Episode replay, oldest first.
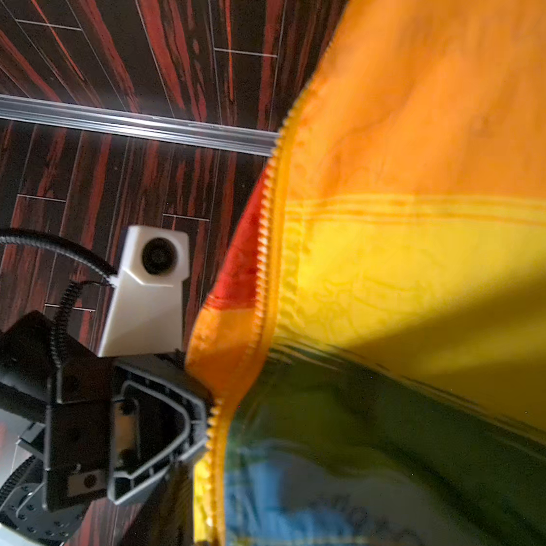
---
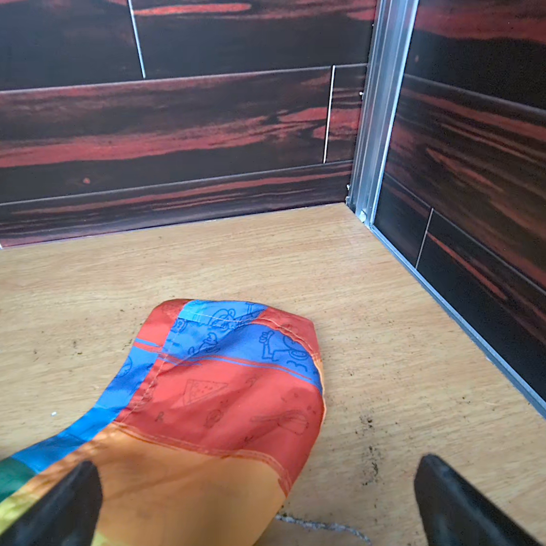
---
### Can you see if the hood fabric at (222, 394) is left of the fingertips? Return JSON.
{"result": true}

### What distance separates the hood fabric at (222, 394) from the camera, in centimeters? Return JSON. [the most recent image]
{"result_cm": 20.9}

